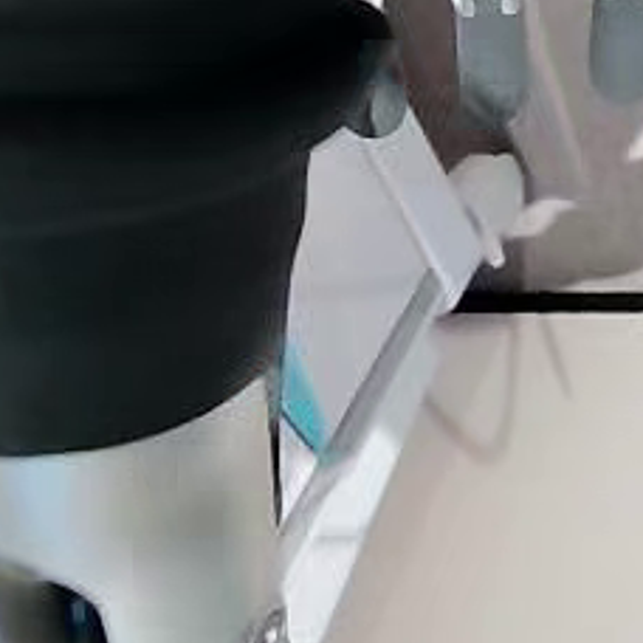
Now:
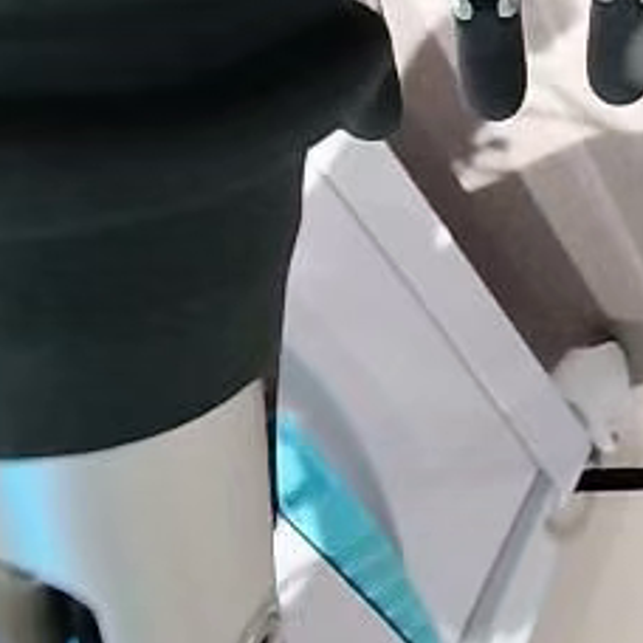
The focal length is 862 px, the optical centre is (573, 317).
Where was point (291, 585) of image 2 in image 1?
hidden
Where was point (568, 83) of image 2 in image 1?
out of view
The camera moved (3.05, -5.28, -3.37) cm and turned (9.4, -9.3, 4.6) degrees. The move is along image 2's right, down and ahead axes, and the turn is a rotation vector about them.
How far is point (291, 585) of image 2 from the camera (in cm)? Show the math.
Same point in image 1: hidden, so can't triangulate
Depth ≈ 56.3 cm
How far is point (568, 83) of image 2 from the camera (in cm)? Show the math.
Same point in image 1: out of view, so can't triangulate
Depth ≈ 84.1 cm
